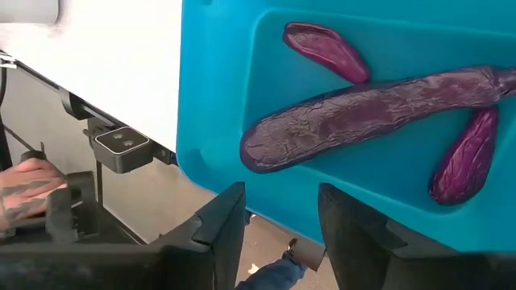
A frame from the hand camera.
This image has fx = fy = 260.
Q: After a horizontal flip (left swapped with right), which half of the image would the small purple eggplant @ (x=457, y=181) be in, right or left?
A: left
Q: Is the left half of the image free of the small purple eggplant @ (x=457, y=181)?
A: yes
